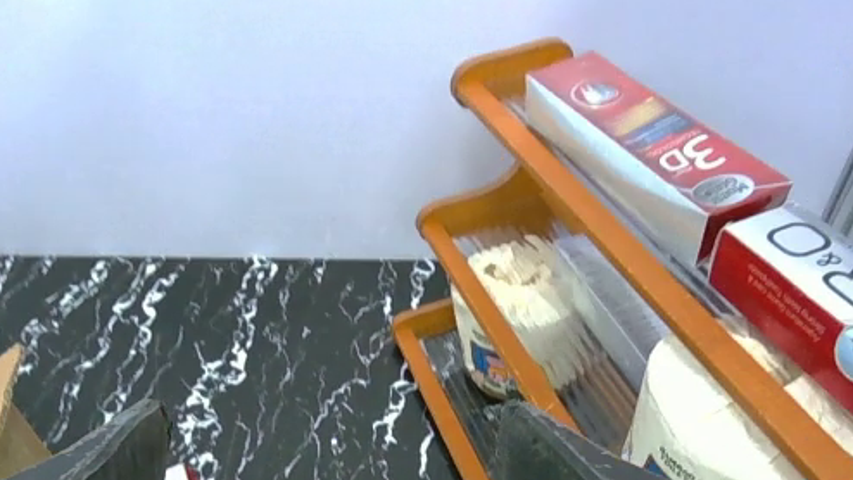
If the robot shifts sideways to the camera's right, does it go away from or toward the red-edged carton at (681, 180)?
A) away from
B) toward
B) toward
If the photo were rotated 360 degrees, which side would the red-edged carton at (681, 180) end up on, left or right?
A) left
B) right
B) right
